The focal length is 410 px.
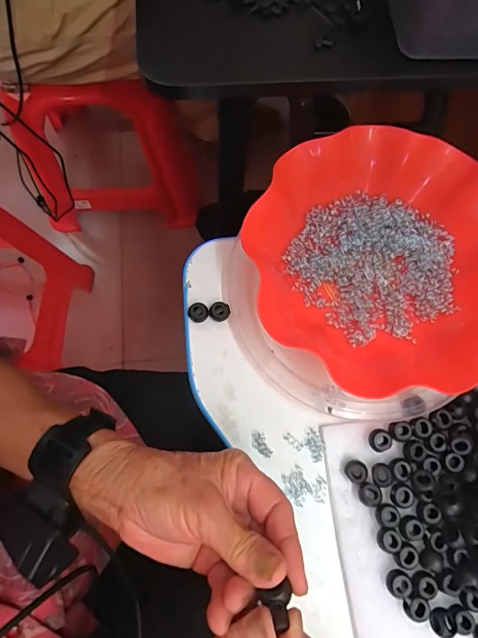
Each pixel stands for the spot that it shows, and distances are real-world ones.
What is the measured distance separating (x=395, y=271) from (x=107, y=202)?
0.850 m

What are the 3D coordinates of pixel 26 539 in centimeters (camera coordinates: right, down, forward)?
(-13.5, 13.9, 26.8)

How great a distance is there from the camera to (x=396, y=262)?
381mm

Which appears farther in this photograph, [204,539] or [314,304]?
[314,304]

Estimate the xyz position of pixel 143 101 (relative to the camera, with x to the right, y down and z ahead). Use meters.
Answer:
(-0.181, -0.412, 0.764)

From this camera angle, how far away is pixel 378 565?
321 mm

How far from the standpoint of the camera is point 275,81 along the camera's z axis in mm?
326

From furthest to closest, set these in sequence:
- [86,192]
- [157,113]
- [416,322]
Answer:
1. [86,192]
2. [157,113]
3. [416,322]

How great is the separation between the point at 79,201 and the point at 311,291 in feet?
2.659

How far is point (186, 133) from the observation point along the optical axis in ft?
2.939

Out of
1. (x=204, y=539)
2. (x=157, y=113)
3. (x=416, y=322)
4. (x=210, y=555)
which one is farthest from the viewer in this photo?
(x=157, y=113)

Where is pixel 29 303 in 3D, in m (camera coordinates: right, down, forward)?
(-0.540, -0.041, 1.064)

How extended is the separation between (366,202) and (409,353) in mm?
146

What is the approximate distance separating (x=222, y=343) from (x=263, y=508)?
0.479 feet

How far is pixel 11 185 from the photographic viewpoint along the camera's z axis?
1.307m

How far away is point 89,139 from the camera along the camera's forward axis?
1.218 meters

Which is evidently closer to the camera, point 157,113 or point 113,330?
point 157,113

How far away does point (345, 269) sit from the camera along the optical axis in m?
0.378

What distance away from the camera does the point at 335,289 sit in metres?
0.376

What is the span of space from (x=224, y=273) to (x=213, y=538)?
216 mm

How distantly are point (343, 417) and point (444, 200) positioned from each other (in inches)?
8.40

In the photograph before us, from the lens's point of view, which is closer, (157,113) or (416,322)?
(416,322)

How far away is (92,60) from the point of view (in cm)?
59.9
